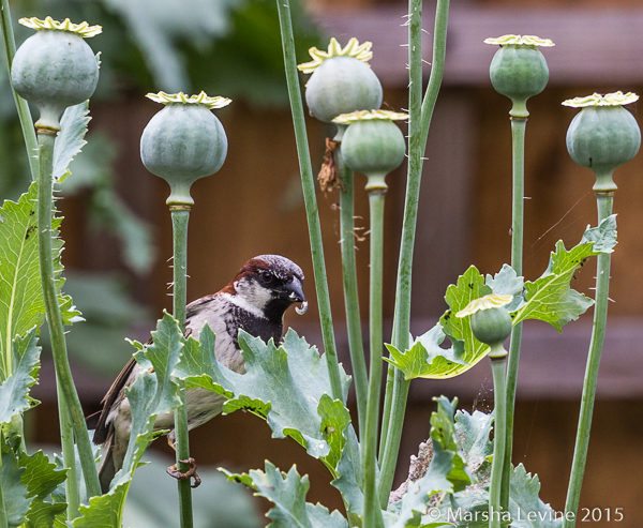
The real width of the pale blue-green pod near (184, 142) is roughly 1.6 inches.
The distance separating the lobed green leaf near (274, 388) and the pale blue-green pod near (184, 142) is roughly 5.6 inches.
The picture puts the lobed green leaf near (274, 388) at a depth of 26.4 inches.
